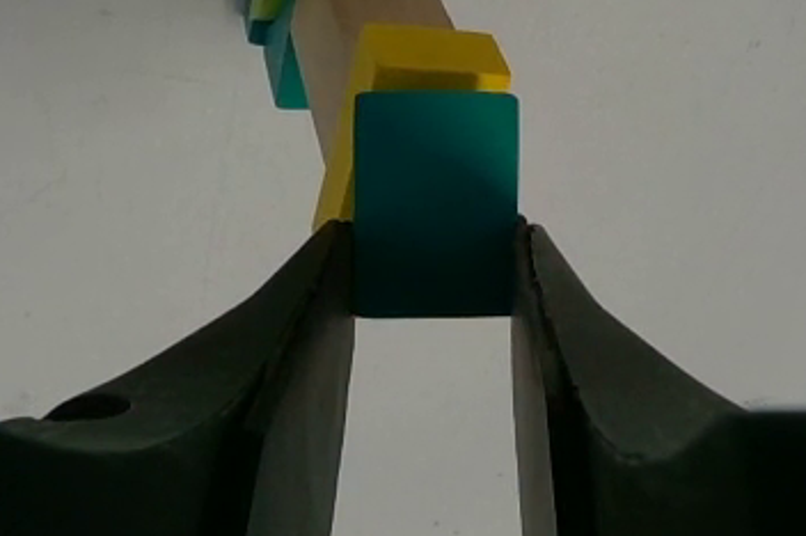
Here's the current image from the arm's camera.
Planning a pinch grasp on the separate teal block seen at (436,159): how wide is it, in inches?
1.0in.

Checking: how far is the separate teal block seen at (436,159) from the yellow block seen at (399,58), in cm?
1.8cm.

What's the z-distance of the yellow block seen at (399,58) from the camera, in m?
0.150m.

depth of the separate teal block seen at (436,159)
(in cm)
14.5cm.

